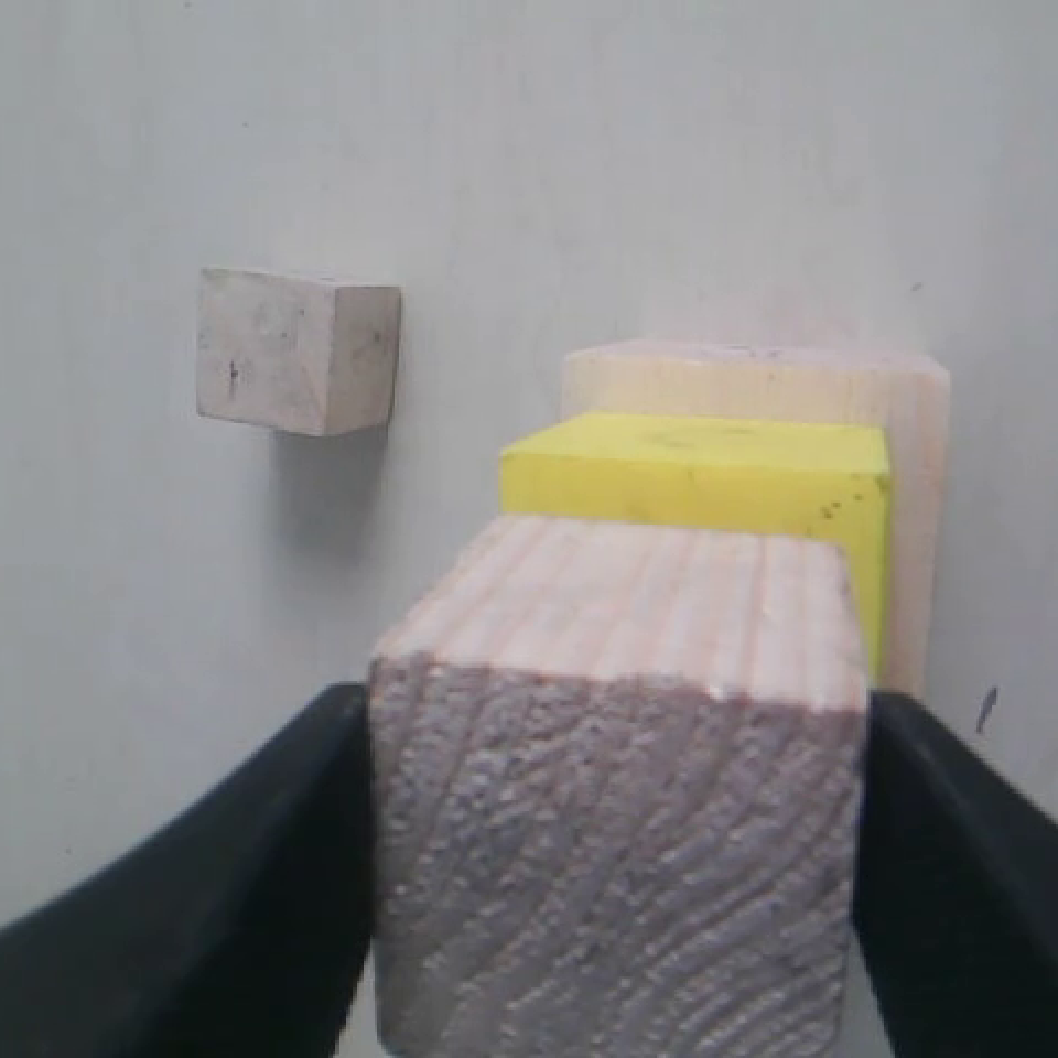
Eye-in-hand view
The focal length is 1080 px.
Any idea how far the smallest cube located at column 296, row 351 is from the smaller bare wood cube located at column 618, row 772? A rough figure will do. 209 mm
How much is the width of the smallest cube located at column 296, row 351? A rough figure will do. 54 mm
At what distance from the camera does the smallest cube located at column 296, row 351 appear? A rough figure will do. 282 mm
